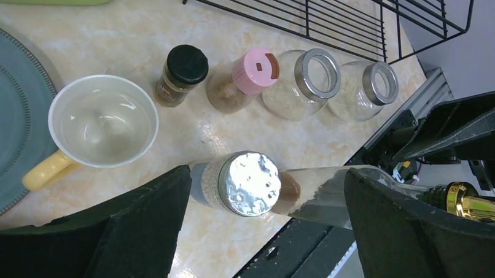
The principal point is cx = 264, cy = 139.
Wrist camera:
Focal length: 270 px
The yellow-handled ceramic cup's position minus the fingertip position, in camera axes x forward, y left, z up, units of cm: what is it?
(15.9, 18.8, 4.4)
